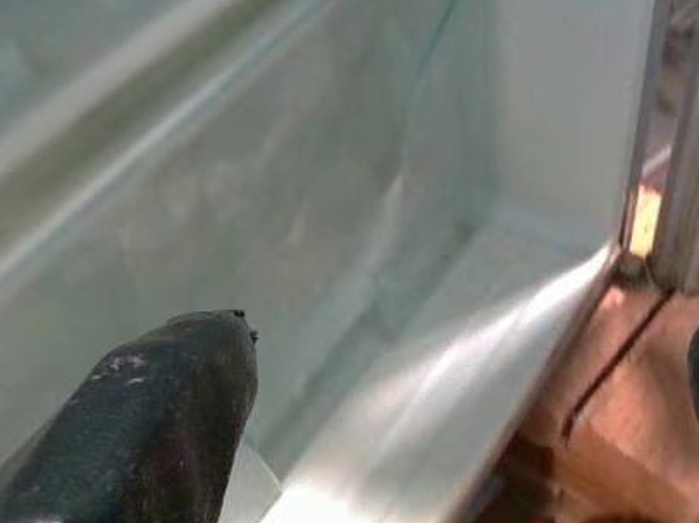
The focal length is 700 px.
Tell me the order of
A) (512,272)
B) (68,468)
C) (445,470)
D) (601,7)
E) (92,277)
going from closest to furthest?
(68,468)
(92,277)
(601,7)
(445,470)
(512,272)

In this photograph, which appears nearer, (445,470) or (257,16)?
(257,16)

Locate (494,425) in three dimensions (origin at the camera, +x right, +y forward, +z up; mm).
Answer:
(84, 391, -95)

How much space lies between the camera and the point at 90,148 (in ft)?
0.701

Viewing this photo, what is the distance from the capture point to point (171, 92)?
0.227 metres

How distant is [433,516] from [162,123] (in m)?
0.248

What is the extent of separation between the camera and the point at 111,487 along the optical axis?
0.203ft

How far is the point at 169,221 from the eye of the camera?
25.8 cm

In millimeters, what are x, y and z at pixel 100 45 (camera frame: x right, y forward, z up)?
(-68, 206, 59)

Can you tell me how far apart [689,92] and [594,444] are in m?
0.231

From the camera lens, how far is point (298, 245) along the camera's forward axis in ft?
1.098

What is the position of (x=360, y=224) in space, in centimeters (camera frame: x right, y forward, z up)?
(0.7, 36.7, 1.9)

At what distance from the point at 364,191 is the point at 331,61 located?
3.31 inches

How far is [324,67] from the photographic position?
0.942 ft

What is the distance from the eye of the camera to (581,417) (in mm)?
443

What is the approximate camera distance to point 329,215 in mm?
343

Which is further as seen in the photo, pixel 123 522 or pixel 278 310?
pixel 278 310

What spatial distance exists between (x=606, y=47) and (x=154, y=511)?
13.40 inches

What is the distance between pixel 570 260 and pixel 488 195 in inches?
2.76

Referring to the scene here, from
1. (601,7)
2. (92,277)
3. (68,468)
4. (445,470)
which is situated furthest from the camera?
(445,470)

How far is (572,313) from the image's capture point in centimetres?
42.7

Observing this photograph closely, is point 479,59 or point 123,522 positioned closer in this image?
point 123,522

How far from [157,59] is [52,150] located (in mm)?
40
